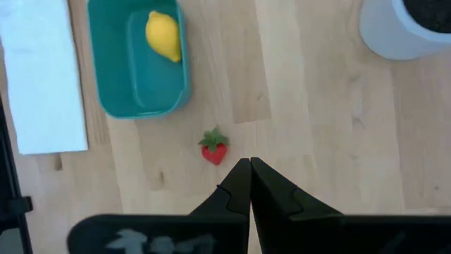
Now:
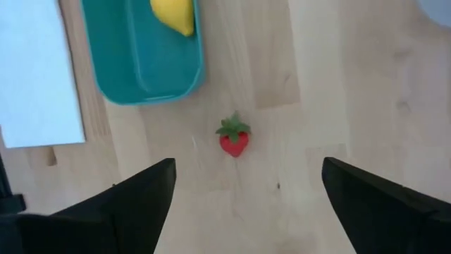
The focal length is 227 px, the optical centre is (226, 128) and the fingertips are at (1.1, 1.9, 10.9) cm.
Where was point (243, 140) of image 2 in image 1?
[221, 150]
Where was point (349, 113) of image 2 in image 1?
[313, 127]
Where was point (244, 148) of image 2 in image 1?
[223, 157]
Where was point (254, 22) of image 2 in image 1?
[232, 52]
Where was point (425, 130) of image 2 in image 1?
[376, 143]
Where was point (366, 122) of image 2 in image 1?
[326, 135]
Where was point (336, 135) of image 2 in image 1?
[302, 146]
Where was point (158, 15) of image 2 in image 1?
[152, 46]
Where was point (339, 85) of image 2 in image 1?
[303, 104]
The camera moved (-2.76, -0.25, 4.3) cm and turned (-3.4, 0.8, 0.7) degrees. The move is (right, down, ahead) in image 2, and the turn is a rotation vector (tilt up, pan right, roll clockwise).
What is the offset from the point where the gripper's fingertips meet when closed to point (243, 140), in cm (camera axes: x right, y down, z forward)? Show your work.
In image 1: (221, 150)
Lens distortion: small
Corrected for the turn = (221, 150) rotated by (3.4, -0.8, -0.7) degrees = (218, 137)
Parallax in x = 218 − 243 = -25 px
Pixels from centre = 218 − 226 = -8 px
Depth = (focal length × move right − pixels from centre × move ahead) / parallax = (227 × (-2.76) − (-8) × 4.3) / (-25) = (-626.52 − (-34.4)) / (-25) = -592.12 / (-25) = 23.7 cm
Right of the camera = (x − centre x) × depth / focal length = (243 − 226) × 23.7 / 227 = 1.8 cm
Down from the camera = (y − centre y) × depth / focal length = (140 − 128) × 23.7 / 227 = 1.3 cm
From the fingertips = (right, down, depth) − fingertips = (1.8, 1.3, 23.7) − (1.1, 1.9, 10.9) = (0.7, -0.6, 12.8) cm
Between the fingers? no
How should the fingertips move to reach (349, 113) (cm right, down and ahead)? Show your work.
In image 1: (313, 127)
Lens distortion: small
Corrected for the turn = (313, 127) rotated by (3.4, -0.8, -0.7) degrees = (309, 113)
Parallax in x = 309 − 349 = -40 px
Pixels from centre = 309 − 226 = 83 px
Depth = (focal length × move right − pixels from centre × move ahead) / parallax = (227 × (-2.76) − 83 × 4.3) / (-40) = (-626.52 − 356.9) / (-40) = -983.42 / (-40) = 24.6 cm
Right of the camera ≈ 13.5 cm
Down from the camera ≈ -1.6 cm
From the fingertips = (right, down, depth) − fingertips = (13.5, -1.6, 24.6) − (1.1, 1.9, 10.9) = (12.4, -3.5, 13.7) cm
Between the fingers? no
